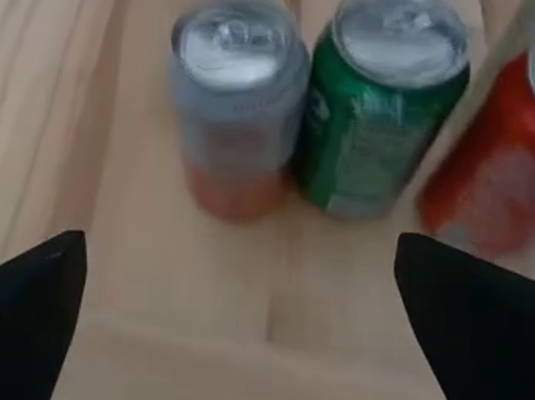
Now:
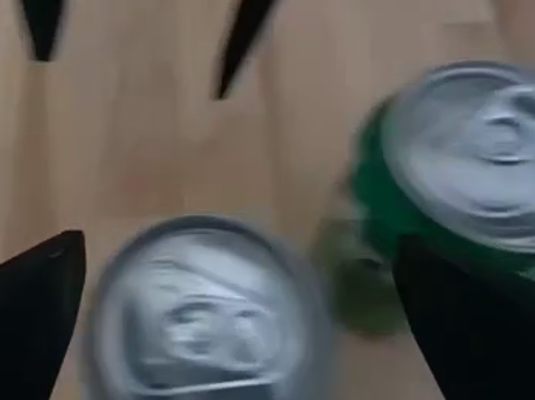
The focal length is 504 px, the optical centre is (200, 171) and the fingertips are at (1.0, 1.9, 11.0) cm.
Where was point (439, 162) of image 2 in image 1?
[361, 42]
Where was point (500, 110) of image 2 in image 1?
[398, 15]
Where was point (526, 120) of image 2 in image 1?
[413, 20]
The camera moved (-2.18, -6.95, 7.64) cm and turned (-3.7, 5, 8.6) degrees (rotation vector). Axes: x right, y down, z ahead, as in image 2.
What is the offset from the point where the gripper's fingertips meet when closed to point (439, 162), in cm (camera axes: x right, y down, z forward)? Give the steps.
In image 1: (361, 42)
Lens distortion: small
With the camera's turn undone = (361, 42) rotated by (3.7, -5, -8.6) degrees = (293, -9)
Disparity in y = -9 - 162 = -171 px
Pixels from centre = -9 - 171 = -180 px
Depth = (focal length × move down - pixels from centre × move ahead) / disparity = (504 × (-6.95) - (-180) × 7.64) / (-171) = (-3502.8 - (-1375.2)) / (-171) = -2127.6 / (-171) = 12.4 cm
Right of the camera = (x - centre x) × depth / focal length = (439 - 200) × 12.4 / 504 = 5.9 cm
Down from the camera = (y - centre y) × depth / focal length = (162 - 171) × 12.4 / 504 = -0.2 cm
From the fingertips = (right, down, depth) - fingertips = (5.9, -0.2, 12.4) - (1.0, 1.9, 11.0) = (4.9, -2.1, 1.4) cm
Between the fingers? no
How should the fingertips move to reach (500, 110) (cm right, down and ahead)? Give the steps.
In image 1: (398, 15)
Lens distortion: small
With the camera's turn undone = (398, 15) rotated by (3.7, -5, -8.6) degrees = (325, -41)
Disparity in x = 325 - 500 = -175 px
Pixels from centre = 325 - 200 = 125 px
Depth = (focal length × move right - pixels from centre × move ahead) / disparity = (504 × (-2.18) - 125 × 7.64) / (-175) = (-1098.72 - 955) / (-175) = -2053.72 / (-175) = 11.7 cm
Right of the camera = (x - centre x) × depth / focal length = (500 - 200) × 11.7 / 504 = 7.0 cm
Down from the camera = (y - centre y) × depth / focal length = (110 - 171) × 11.7 / 504 = -1.4 cm
From the fingertips = (right, down, depth) - fingertips = (7.0, -1.4, 11.7) - (1.0, 1.9, 11.0) = (6.0, -3.3, 0.7) cm
Between the fingers? no
